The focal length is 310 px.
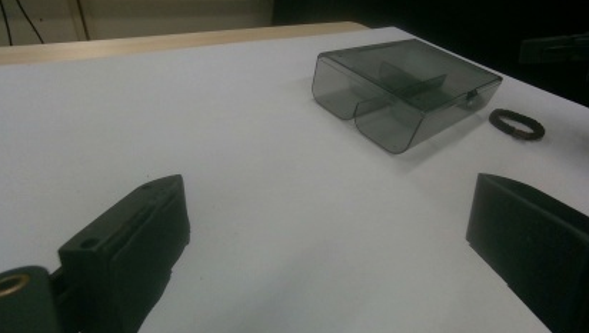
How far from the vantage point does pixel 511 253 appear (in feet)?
0.255

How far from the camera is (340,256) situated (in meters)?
0.186

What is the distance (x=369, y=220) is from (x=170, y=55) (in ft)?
0.947

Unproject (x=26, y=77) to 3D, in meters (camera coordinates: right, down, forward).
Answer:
(-0.232, -0.077, 0.270)

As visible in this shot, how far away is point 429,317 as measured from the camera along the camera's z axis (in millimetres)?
165

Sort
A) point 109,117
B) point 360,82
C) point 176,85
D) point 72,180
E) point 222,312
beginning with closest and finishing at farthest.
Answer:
point 222,312 → point 72,180 → point 109,117 → point 360,82 → point 176,85

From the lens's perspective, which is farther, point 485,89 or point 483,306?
point 485,89

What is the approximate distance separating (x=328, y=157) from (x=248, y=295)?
0.133 meters

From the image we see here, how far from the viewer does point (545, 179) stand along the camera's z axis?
0.955 ft

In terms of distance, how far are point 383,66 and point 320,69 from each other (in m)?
0.088

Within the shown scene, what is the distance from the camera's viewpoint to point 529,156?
1.049 feet

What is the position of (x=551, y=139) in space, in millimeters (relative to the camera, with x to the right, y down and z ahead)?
(304, -32, 361)

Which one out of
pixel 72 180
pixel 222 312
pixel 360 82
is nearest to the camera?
pixel 222 312

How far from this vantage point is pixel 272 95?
0.324 meters

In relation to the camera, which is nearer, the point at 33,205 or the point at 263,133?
the point at 33,205

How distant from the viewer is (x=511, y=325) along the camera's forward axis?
17.0cm

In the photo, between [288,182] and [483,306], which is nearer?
[483,306]

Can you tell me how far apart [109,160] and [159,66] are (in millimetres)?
153

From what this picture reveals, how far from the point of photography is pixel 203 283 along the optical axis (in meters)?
0.159

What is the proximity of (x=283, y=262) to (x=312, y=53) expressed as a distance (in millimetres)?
333

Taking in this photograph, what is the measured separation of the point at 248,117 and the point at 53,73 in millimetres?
181

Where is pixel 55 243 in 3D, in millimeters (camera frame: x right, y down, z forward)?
(-125, 41, 163)

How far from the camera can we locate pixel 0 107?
0.773 ft
